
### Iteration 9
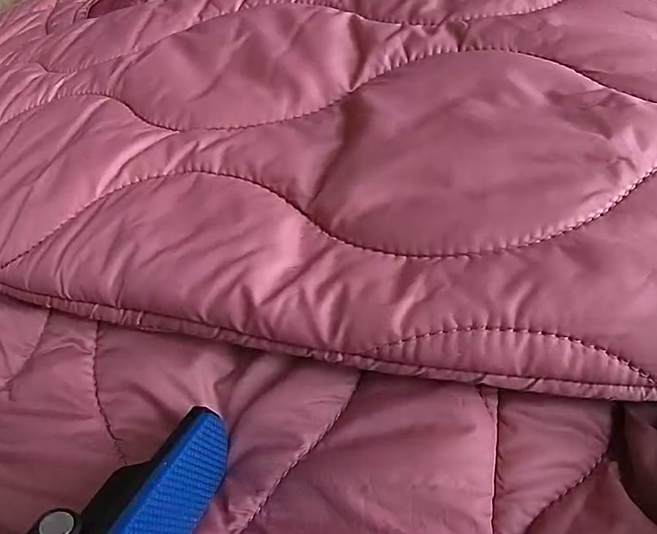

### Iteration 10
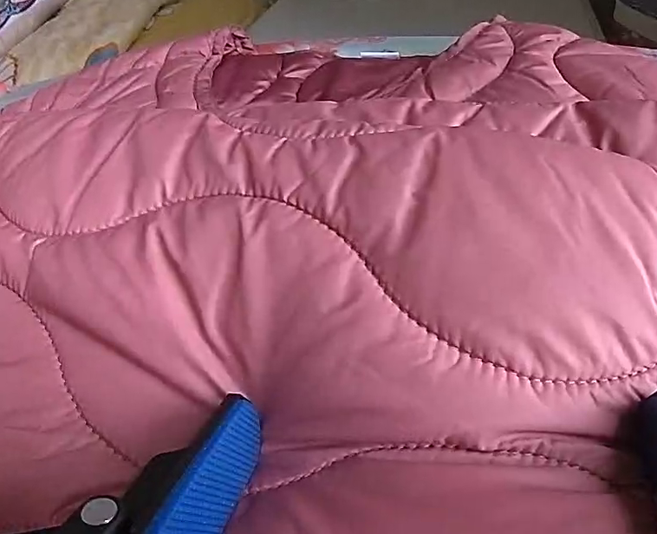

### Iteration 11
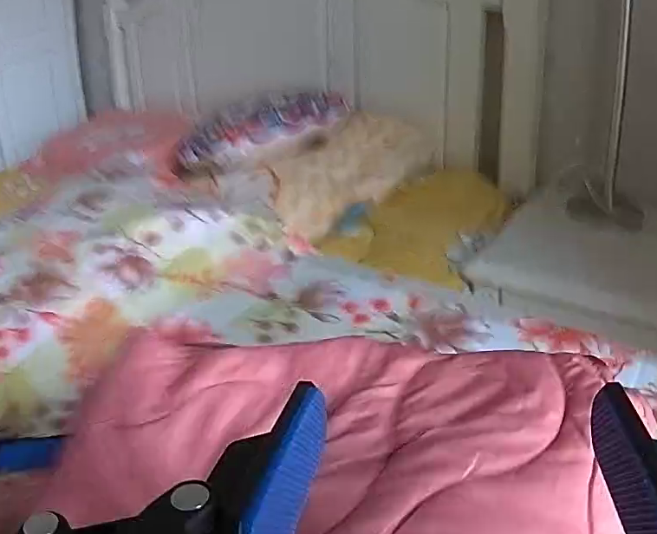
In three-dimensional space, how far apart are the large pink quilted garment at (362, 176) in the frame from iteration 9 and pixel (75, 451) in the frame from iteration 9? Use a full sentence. The estimated distance from pixel (75, 451) in the frame from iteration 9 to the large pink quilted garment at (362, 176) in the frame from iteration 9 is 9.6 centimetres.
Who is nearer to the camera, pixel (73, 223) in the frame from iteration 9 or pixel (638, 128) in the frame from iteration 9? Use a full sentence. Checking pixel (73, 223) in the frame from iteration 9 against pixel (638, 128) in the frame from iteration 9, the one with less depth is pixel (638, 128) in the frame from iteration 9.
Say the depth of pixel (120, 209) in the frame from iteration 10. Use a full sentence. The range from the camera to pixel (120, 209) in the frame from iteration 10 is 14.0 centimetres.
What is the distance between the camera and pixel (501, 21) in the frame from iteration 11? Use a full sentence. Seen from the camera, pixel (501, 21) in the frame from iteration 11 lies at a depth of 90.4 centimetres.
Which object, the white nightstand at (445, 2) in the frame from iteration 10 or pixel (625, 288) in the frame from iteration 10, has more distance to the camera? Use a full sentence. Between the white nightstand at (445, 2) in the frame from iteration 10 and pixel (625, 288) in the frame from iteration 10, the greater distance from the camera belongs to the white nightstand at (445, 2) in the frame from iteration 10.
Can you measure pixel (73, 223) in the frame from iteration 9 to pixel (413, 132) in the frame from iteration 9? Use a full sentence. The actual distance between pixel (73, 223) in the frame from iteration 9 and pixel (413, 132) in the frame from iteration 9 is close to 9.9 centimetres.
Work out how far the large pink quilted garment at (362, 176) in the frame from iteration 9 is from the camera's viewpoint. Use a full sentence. The distance between the lens and the large pink quilted garment at (362, 176) in the frame from iteration 9 is 12.3 centimetres.
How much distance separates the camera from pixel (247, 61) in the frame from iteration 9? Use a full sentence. The camera depth at pixel (247, 61) in the frame from iteration 9 is 16.8 centimetres.
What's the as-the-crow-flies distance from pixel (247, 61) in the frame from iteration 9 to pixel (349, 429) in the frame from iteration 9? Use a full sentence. Measured in 3D, the distance from pixel (247, 61) in the frame from iteration 9 to pixel (349, 429) in the frame from iteration 9 is 12.2 centimetres.
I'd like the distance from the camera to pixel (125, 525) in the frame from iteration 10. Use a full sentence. In camera coordinates, pixel (125, 525) in the frame from iteration 10 has a depth of 7.4 centimetres.
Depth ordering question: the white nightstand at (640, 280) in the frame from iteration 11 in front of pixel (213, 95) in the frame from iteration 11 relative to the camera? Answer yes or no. Yes
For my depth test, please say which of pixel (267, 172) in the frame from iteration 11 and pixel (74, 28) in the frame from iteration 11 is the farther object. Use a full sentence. Ranking pixel (267, 172) in the frame from iteration 11 and pixel (74, 28) in the frame from iteration 11 by depth, the farther comes out as pixel (74, 28) in the frame from iteration 11.
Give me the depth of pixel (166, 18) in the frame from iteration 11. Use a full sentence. Measured from the camera, pixel (166, 18) in the frame from iteration 11 is 142.2 centimetres away.
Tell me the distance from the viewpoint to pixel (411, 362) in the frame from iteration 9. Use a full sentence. Pixel (411, 362) in the frame from iteration 9 is at a depth of 10.0 centimetres.
